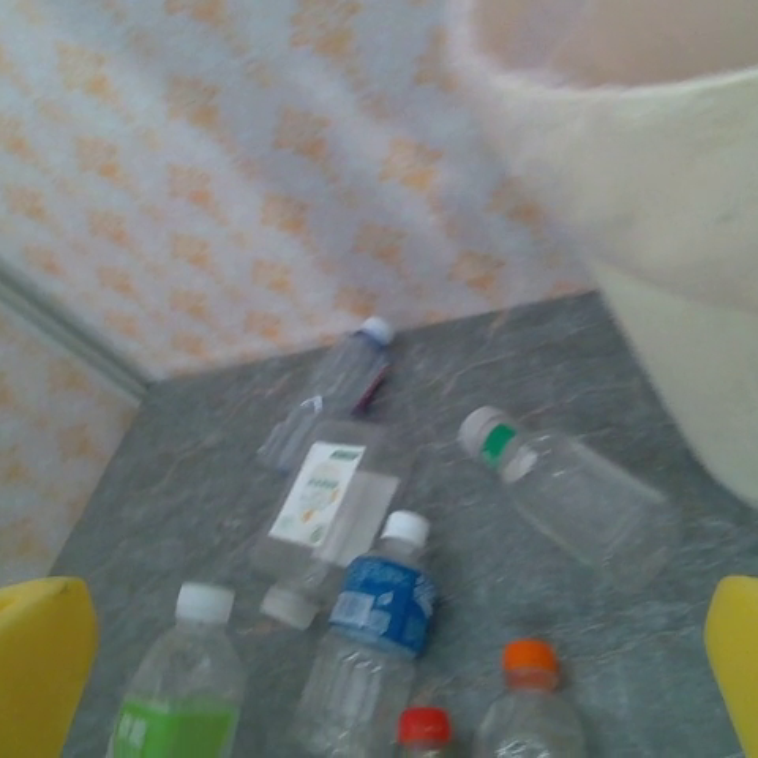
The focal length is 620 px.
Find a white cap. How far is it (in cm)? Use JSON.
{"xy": [207, 604], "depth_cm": 35.9}
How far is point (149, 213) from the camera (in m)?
0.631
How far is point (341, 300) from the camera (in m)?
0.667
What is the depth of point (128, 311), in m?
0.791
